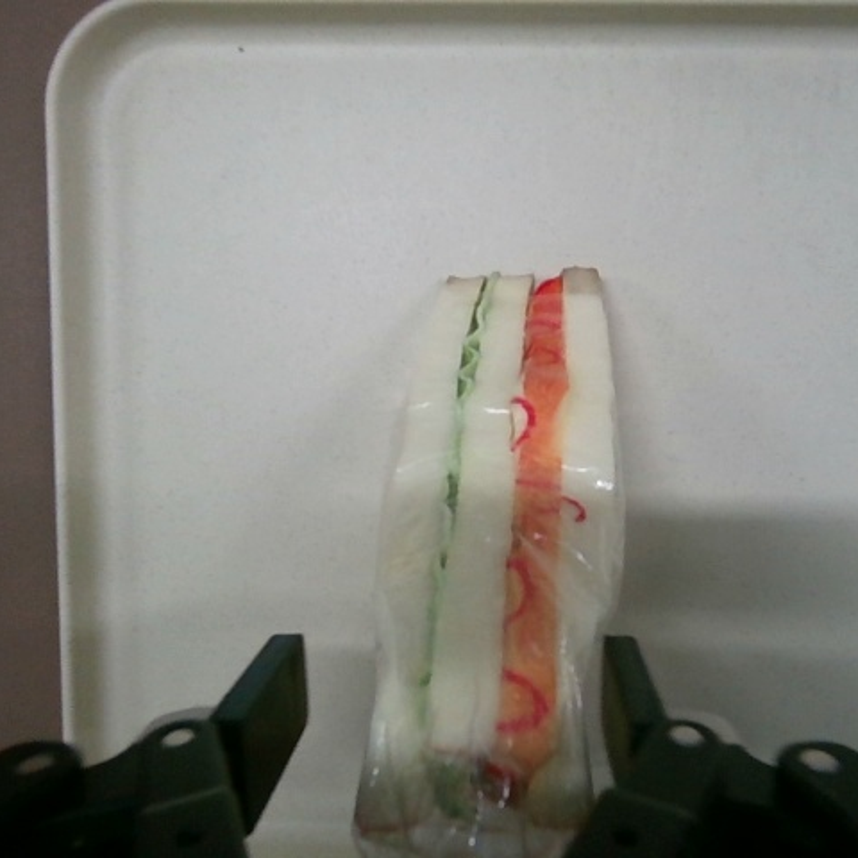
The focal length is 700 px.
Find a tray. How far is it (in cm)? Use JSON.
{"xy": [824, 269], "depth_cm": 20.5}
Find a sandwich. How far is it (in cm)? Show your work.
Pixel: (501, 556)
Edges: (377, 553), (621, 576)
Size in pixels = sqrt((621 - 377)^2 + (576 - 553)^2) = 245 px
True size ≈ 5.1 cm
Depth = focal length * true size / size in pixels = 700 * 5.1 / 245 = 14.6 cm
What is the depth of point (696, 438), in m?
0.210
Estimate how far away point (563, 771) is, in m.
0.126
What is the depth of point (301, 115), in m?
0.207
